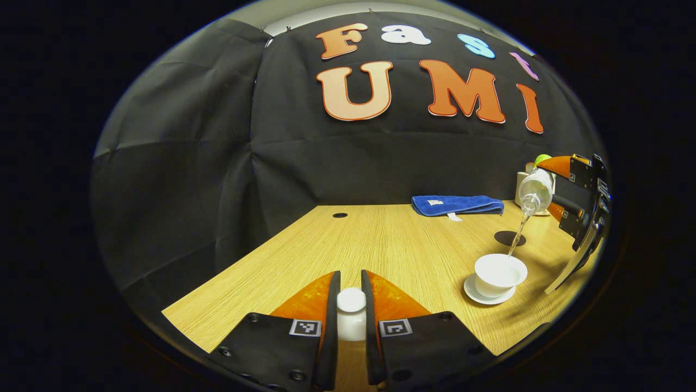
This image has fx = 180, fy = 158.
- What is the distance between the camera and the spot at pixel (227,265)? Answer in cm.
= 47.9
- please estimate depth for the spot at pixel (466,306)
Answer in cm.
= 15.5
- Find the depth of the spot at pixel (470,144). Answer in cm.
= 53.5
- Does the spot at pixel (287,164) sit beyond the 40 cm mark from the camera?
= yep
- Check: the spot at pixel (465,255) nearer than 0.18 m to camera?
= nope
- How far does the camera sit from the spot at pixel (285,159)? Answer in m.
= 0.679
